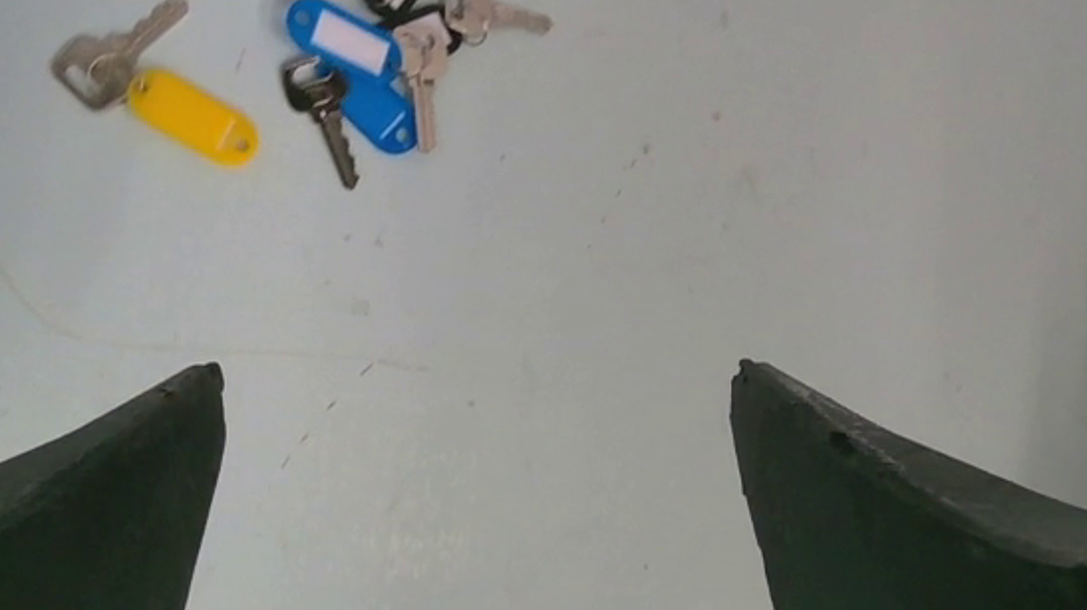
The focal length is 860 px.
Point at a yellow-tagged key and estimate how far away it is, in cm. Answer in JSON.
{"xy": [167, 102], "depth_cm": 30.7}
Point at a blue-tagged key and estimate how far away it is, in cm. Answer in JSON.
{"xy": [330, 32], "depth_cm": 32.9}
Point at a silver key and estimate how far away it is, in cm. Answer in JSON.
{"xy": [477, 12], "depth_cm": 36.0}
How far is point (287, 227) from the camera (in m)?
0.327
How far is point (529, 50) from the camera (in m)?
0.377
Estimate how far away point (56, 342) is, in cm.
29.1
